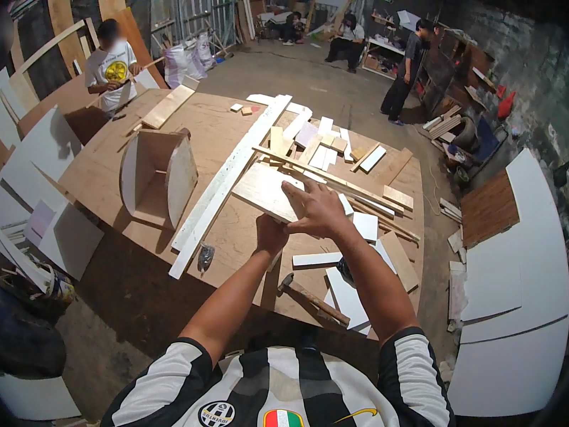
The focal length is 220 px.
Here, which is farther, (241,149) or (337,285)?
(241,149)

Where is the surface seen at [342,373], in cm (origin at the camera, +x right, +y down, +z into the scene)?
(12.3, 33.0, 34.9)

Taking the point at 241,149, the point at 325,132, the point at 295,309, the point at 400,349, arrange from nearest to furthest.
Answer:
the point at 400,349 → the point at 295,309 → the point at 241,149 → the point at 325,132

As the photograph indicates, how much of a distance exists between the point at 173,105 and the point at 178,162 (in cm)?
84.4

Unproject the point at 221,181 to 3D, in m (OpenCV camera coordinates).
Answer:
(-0.309, -0.158, 1.037)

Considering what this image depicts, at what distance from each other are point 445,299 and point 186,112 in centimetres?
270.4

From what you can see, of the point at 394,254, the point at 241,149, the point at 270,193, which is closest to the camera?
the point at 270,193

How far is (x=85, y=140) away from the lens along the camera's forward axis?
1.314 meters

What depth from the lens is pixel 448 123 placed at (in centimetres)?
252.7

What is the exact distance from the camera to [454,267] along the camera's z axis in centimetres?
171.6

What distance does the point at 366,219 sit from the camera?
3.306ft

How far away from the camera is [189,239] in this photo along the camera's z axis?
0.871m

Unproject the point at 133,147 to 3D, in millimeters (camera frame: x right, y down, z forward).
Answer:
(-675, -292, 773)

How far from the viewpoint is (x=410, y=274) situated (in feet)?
2.888

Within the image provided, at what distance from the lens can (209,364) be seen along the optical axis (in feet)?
0.996

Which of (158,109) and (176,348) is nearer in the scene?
(176,348)

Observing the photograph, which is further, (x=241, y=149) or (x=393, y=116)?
(x=393, y=116)

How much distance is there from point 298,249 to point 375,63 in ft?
14.741

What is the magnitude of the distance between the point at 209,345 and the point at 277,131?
1.119 metres

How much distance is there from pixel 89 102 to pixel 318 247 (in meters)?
2.141

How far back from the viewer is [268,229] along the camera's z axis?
50.3cm

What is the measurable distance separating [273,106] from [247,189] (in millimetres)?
1119

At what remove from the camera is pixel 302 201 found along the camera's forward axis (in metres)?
0.459
